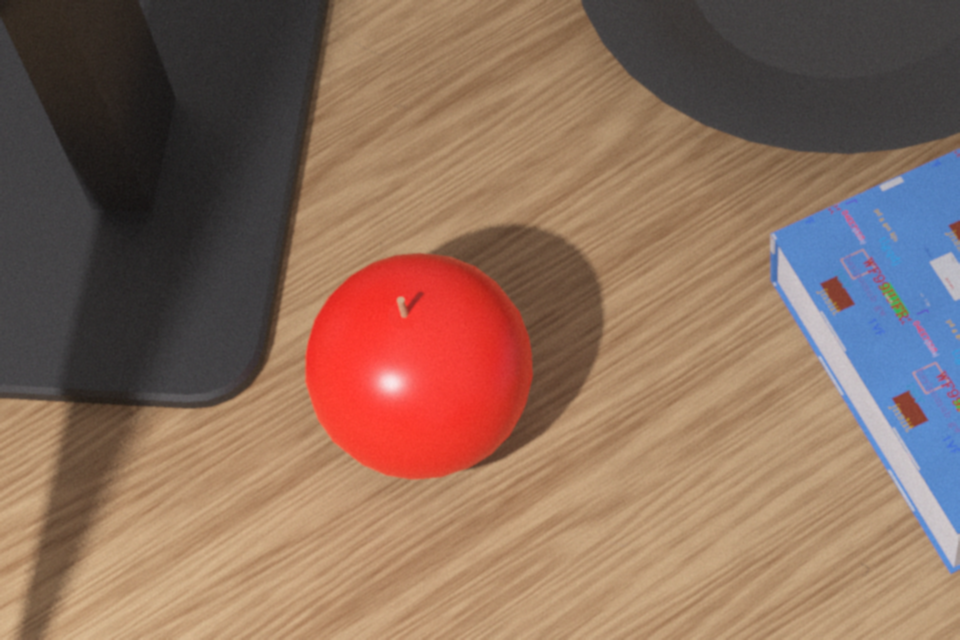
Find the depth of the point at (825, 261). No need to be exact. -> 86 cm.
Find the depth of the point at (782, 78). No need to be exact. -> 94 cm.
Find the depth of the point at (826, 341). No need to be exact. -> 87 cm.
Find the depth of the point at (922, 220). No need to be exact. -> 86 cm.
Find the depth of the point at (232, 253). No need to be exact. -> 92 cm.
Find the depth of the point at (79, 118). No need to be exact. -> 88 cm.
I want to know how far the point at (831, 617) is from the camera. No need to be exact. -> 83 cm.
